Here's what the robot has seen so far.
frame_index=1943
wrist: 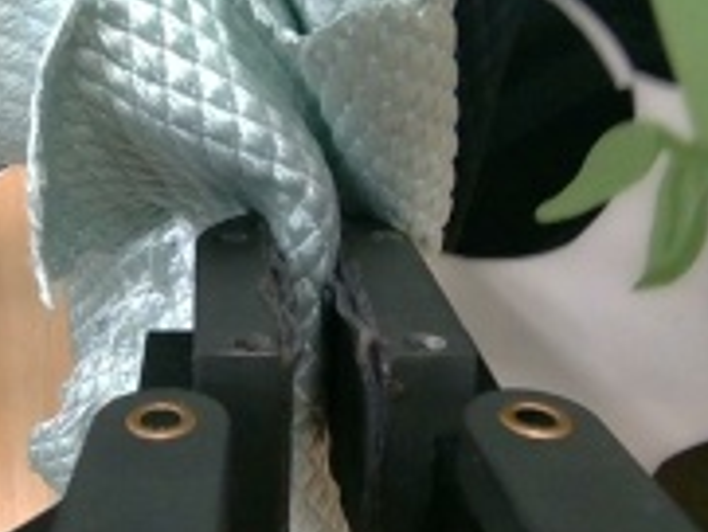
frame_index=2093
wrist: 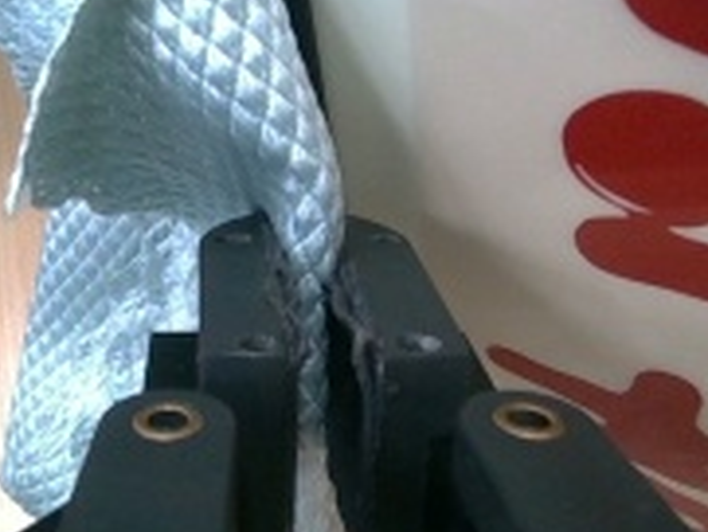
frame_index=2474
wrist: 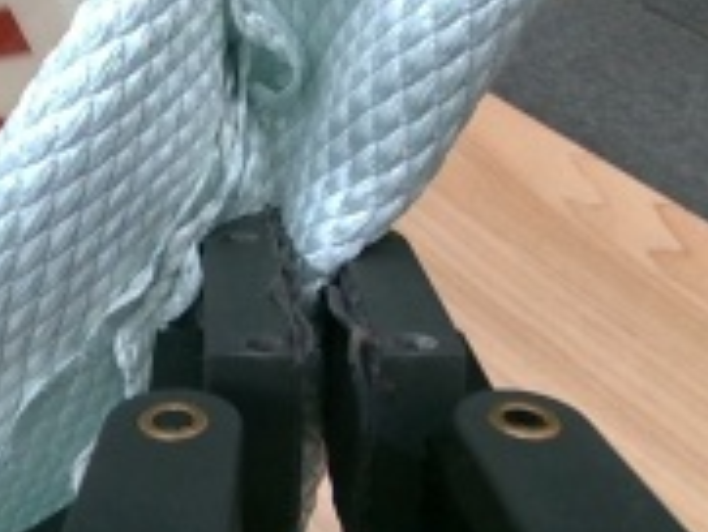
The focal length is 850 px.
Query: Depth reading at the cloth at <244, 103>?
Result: Close to 9.2 centimeters.
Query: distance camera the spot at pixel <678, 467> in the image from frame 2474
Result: Somewhere near 32.7 centimeters.
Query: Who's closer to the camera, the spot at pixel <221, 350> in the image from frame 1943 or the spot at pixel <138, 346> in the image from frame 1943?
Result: The spot at pixel <221, 350> in the image from frame 1943, it seems.
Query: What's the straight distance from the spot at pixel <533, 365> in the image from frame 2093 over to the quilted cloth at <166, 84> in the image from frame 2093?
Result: 5.1 centimeters or so.
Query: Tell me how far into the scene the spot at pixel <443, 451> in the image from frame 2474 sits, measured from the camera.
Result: Close to 7.5 centimeters.
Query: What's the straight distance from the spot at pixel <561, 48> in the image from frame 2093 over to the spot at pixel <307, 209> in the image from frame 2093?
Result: Roughly 2.9 centimeters in a straight line.
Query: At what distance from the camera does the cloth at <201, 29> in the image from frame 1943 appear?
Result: Estimated at 8.2 centimeters.
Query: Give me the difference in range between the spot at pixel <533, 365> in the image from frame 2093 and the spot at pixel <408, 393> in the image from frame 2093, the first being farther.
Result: The gap is 2.5 centimeters.
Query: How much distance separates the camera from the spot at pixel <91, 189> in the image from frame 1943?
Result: Maybe 9.3 centimeters.
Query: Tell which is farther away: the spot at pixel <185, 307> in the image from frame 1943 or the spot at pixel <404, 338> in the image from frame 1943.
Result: That's the spot at pixel <185, 307> in the image from frame 1943.
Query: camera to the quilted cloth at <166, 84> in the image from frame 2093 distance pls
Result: Roughly 8.8 centimeters.
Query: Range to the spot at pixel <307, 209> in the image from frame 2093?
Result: 8.9 centimeters, roughly.
